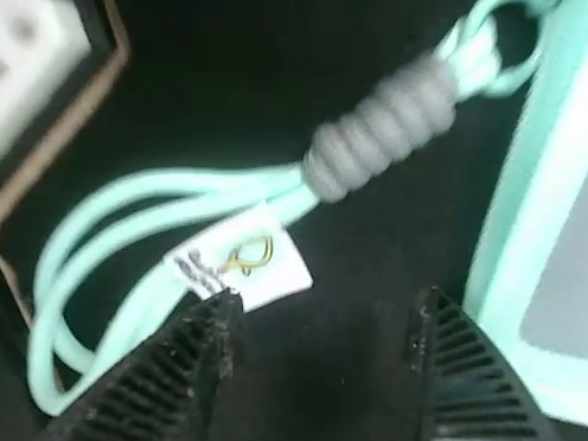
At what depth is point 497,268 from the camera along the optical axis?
0.129 m

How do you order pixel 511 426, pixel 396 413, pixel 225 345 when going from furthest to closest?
1. pixel 396 413
2. pixel 225 345
3. pixel 511 426

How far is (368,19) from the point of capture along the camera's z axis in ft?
0.416

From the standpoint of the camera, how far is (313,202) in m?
0.135

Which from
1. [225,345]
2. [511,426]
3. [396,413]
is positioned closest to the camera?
[511,426]

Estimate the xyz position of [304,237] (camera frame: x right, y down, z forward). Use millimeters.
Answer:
(3, 5, 142)

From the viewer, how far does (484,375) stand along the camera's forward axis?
0.322 feet

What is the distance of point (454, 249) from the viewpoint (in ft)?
0.465

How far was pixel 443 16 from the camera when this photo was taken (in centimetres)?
12.7

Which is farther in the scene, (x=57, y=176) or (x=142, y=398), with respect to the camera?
(x=57, y=176)

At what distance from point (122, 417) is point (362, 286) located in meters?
0.075

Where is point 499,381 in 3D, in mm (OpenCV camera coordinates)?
(36, 29, 96)

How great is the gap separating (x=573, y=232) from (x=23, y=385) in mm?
160

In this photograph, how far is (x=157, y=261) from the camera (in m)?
0.145

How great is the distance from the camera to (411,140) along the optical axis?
0.401 feet

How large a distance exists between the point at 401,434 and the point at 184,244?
85 millimetres

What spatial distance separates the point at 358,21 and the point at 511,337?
8.5cm

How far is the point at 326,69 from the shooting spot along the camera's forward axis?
130 millimetres

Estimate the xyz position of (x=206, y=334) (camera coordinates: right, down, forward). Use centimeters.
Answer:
(-1.8, 2.4, 11.3)

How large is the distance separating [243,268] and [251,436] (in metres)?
0.055

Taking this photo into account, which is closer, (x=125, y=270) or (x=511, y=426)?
(x=511, y=426)

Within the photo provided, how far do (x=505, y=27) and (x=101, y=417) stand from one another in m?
0.117

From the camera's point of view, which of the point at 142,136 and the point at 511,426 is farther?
the point at 142,136
